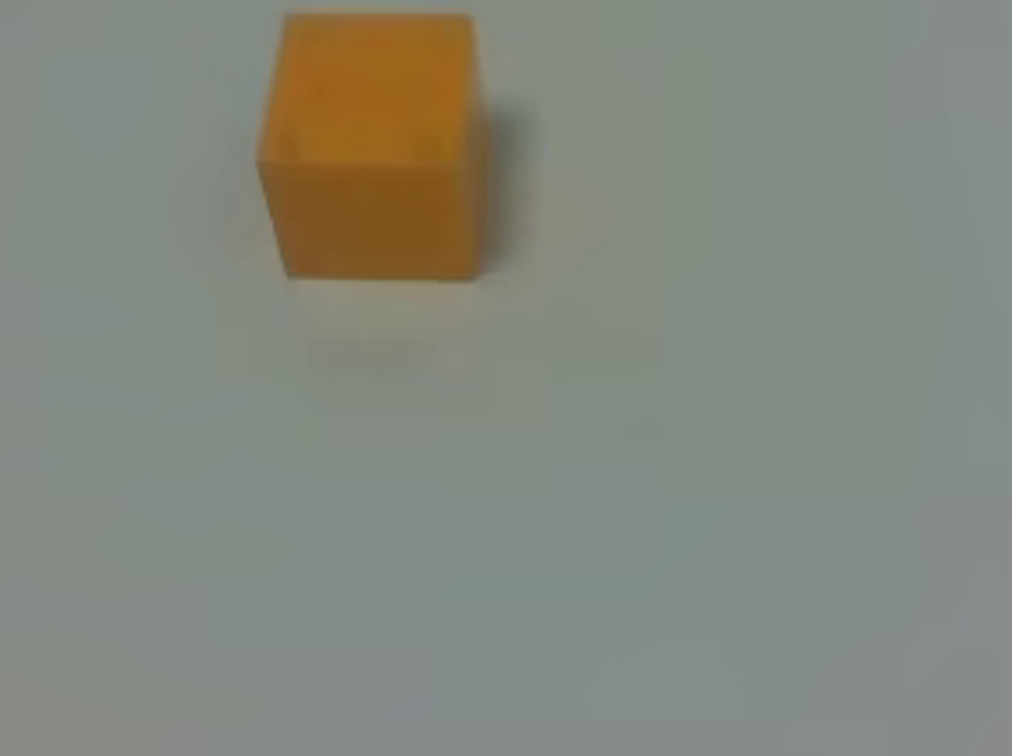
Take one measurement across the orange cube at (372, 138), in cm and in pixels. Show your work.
Actual size ≈ 5.4 cm
Endpoints: (372, 15), (372, 278)
Size in the image = 278 - 15 = 263 px
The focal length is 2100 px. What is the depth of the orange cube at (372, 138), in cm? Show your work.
Distance from the camera = focal length · actual size / size in the image = 2100 · 5.4 / 263 = 43.1 cm
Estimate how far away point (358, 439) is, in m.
0.416
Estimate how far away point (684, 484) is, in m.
0.403
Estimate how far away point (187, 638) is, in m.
0.392
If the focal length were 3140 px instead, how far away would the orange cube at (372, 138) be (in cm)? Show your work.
Distance from the camera = focal length · actual size / size in the image = 3140 · 5.4 / 263 = 64.5 cm
